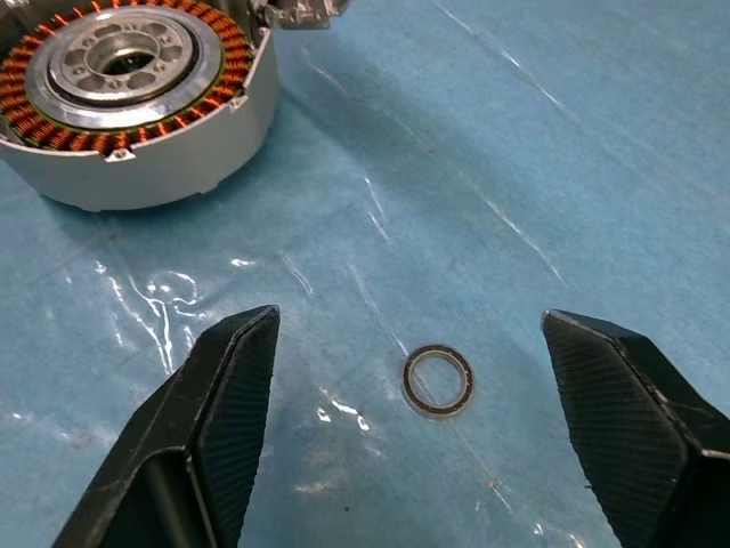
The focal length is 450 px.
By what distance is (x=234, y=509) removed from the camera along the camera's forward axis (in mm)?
71

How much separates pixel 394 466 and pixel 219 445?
0.223ft

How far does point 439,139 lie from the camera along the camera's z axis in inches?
6.83

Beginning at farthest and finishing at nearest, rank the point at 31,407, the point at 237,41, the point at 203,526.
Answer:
the point at 237,41
the point at 31,407
the point at 203,526

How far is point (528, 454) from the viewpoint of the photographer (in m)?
0.124

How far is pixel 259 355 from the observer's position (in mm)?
90

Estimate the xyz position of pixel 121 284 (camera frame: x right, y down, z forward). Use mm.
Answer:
(-77, 2, 143)

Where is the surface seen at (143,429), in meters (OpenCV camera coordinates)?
(-0.030, 0.021, 0.062)

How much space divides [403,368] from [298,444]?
0.121ft

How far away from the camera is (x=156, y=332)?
5.35 inches

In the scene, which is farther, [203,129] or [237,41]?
[237,41]

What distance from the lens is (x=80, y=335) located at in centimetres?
13.5

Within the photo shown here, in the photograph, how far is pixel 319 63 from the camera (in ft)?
0.621

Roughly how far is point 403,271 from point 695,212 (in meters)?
0.114

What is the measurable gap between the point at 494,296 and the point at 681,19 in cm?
18.6

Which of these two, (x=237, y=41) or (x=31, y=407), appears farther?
(x=237, y=41)

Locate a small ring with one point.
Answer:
(437,379)

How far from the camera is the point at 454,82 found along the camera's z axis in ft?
0.617
